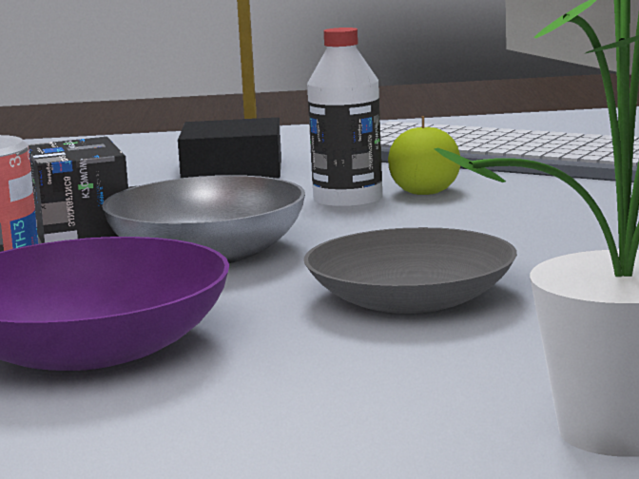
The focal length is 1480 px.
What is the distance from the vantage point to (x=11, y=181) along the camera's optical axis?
1082 mm

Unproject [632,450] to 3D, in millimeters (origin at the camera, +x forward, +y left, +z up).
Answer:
(762, -161, -109)

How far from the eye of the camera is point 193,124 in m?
1.502

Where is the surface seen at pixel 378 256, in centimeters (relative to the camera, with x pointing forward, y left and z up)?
(109.3, -4.4, -1.2)

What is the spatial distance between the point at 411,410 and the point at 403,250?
0.272 meters

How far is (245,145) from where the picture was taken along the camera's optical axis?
1.431 meters

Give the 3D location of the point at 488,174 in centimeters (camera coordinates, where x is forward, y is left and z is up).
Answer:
(71.2, -8.1, 3.1)

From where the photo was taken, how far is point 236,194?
1242mm

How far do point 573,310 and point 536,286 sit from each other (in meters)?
0.029

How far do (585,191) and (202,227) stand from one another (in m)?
0.414

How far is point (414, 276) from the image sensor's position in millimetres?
1082

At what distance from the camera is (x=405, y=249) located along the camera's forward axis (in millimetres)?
1098

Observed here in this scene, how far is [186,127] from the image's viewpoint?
4.866ft

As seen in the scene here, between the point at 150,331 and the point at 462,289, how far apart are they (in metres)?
0.215

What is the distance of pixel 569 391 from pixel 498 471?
57mm

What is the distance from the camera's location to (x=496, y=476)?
2.456 ft

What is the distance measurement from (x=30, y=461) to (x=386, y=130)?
0.828m

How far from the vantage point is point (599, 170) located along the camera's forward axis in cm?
136.2
